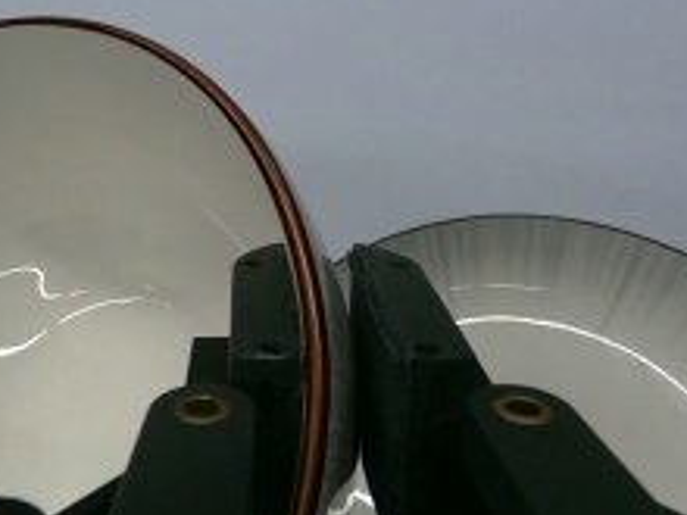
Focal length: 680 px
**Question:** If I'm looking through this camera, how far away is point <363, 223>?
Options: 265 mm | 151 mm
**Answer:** 265 mm

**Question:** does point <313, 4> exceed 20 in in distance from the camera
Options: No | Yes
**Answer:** No

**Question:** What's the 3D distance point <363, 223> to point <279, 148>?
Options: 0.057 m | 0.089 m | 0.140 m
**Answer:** 0.057 m

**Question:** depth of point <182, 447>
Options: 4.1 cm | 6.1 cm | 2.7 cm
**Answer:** 6.1 cm

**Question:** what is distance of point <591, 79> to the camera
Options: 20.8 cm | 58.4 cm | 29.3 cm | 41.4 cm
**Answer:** 29.3 cm

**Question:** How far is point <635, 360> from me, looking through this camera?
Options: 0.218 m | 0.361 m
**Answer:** 0.218 m

